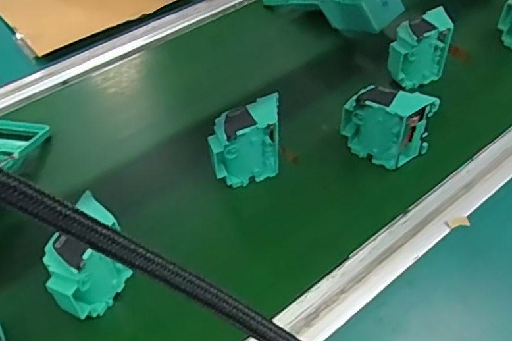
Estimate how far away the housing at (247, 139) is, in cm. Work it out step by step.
Edges: (277, 92), (216, 178)
Physical size ≈ 10.2 cm
Size in pixels = √((277 − 216)² + (178 − 92)²) = 105 px
Focal length ≈ 520 px
Depth = focal length × physical size ÷ size in pixels = 520 × 10.2 ÷ 105 = 50.5 cm
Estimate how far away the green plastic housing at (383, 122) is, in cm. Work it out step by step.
Edges: (340, 121), (428, 145)
Physical size ≈ 8.9 cm
Size in pixels = √((428 − 340)² + (145 − 121)²) = 91 px
Depth = focal length × physical size ÷ size in pixels = 520 × 8.9 ÷ 91 = 50.9 cm
